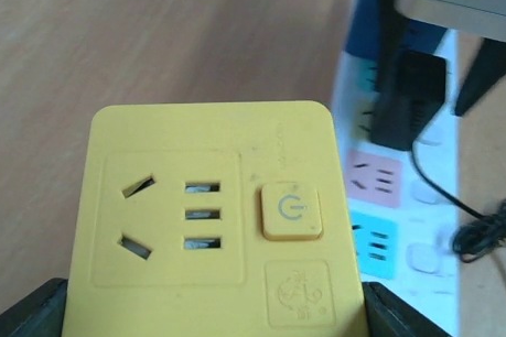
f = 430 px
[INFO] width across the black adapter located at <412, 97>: 3 cm.
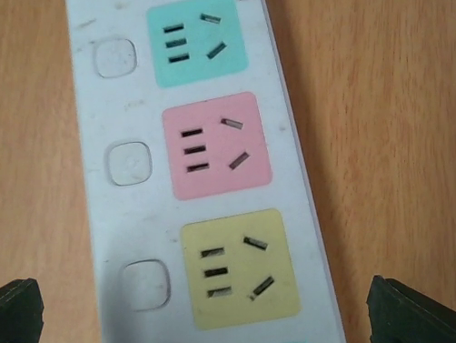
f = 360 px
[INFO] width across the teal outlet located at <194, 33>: 3 cm.
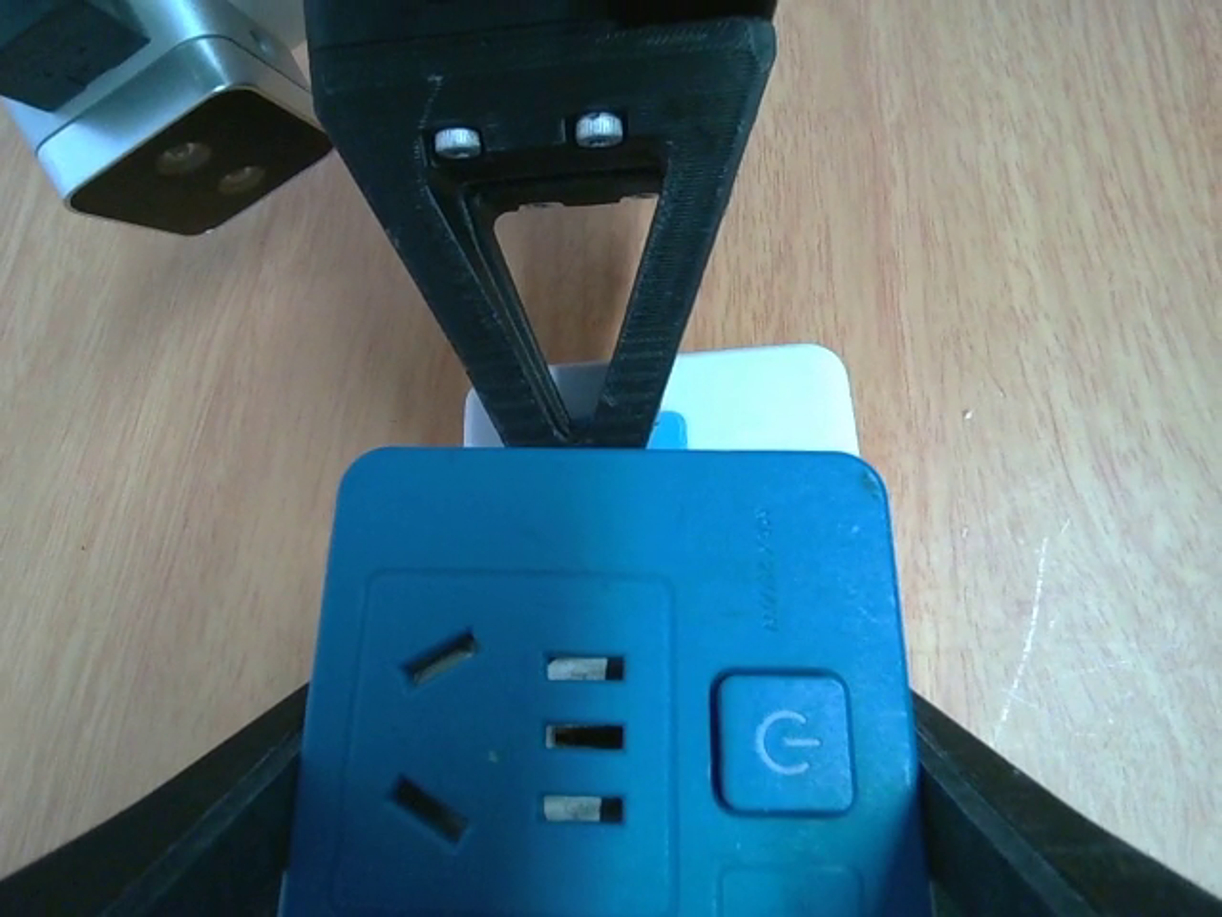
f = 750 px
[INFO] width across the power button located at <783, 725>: 1 cm.
